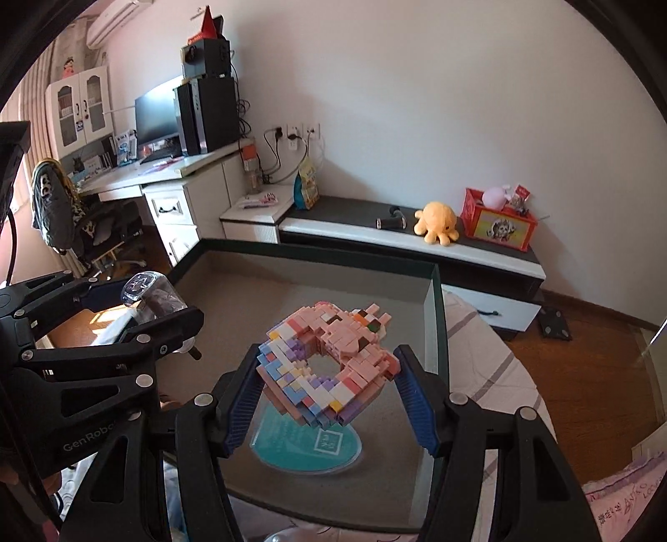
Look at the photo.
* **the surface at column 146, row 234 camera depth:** 1859 mm.
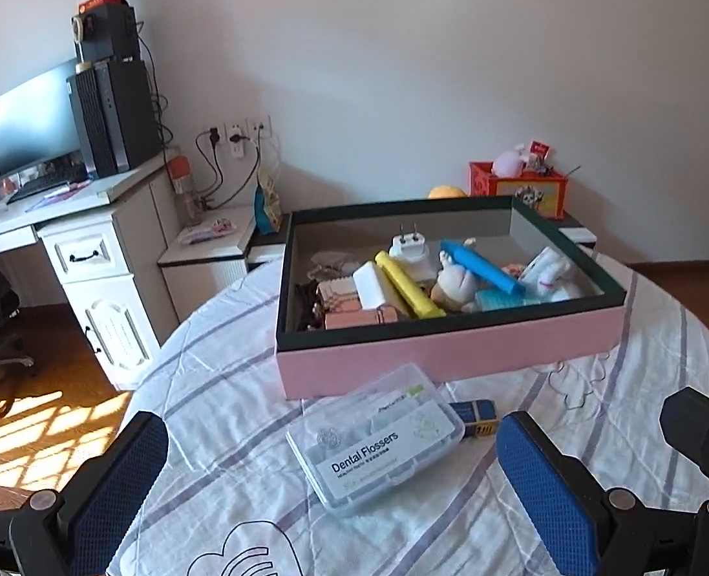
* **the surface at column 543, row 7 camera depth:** 1121 mm.
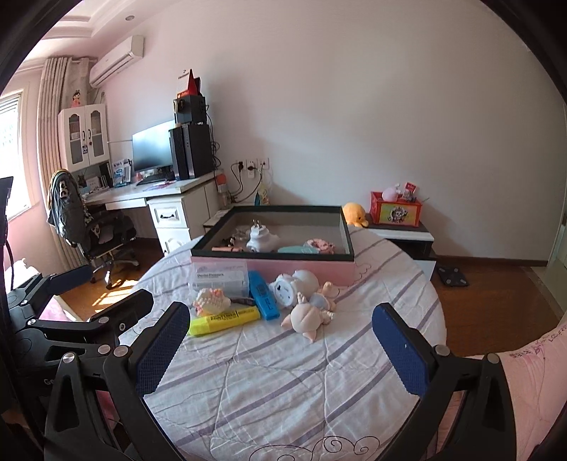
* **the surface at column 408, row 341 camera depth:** 71 mm.
